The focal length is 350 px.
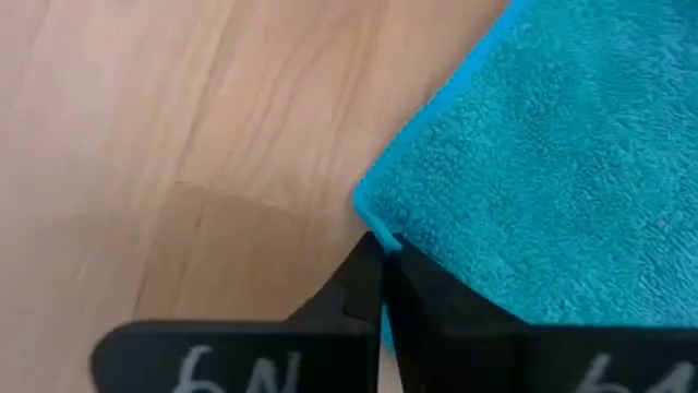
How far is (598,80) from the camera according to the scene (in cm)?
12.0

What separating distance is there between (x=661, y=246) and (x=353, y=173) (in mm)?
110

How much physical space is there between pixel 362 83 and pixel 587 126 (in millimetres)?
78

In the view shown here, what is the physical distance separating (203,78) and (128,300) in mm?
67

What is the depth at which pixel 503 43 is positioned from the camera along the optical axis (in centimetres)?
11.8

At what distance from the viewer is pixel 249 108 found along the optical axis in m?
0.107

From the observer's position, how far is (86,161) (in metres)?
0.098

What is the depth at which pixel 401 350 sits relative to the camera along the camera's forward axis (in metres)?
0.090

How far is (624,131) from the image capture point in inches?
4.75

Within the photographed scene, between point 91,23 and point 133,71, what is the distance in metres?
0.018

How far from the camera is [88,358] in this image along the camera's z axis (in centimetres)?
9.5

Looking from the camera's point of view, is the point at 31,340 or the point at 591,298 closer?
the point at 31,340

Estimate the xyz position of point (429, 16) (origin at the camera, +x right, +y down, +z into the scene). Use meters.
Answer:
(0.027, -0.062, 0.120)

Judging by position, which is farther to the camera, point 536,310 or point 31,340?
point 536,310

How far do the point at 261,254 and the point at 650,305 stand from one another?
0.131 m

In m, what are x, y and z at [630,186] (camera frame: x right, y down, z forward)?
(0.097, -0.004, 0.120)

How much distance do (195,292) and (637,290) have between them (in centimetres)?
14.3

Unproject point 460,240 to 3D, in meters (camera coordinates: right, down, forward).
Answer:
(0.035, 0.014, 0.111)

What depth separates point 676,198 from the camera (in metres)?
0.122

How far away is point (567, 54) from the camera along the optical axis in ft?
0.392
